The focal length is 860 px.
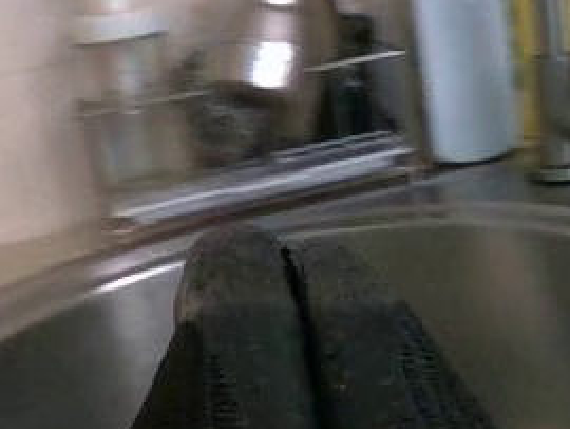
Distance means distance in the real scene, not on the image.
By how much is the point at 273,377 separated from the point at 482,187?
0.469 metres

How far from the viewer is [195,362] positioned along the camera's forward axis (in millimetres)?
68

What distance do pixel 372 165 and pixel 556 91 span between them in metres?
0.114

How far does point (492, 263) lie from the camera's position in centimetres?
46.8

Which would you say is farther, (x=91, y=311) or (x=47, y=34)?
(x=47, y=34)

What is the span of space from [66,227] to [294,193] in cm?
16.1

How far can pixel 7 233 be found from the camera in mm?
562

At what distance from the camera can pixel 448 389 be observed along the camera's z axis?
6.9 centimetres

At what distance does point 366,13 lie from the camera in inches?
22.20

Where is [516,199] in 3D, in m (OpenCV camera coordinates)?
(0.130, -0.009, 0.495)

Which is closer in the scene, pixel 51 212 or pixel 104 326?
pixel 104 326

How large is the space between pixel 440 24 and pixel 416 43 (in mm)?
18

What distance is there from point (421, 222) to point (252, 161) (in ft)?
0.353

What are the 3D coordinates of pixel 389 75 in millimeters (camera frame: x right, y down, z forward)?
(64, -87, 530)

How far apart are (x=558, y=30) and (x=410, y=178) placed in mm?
122

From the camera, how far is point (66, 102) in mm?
546

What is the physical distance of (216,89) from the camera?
0.312m

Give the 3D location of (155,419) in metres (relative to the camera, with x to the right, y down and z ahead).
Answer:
(-0.010, 0.016, 0.066)

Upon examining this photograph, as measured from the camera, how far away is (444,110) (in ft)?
1.765

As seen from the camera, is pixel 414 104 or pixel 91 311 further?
pixel 414 104

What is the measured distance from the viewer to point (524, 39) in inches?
21.30
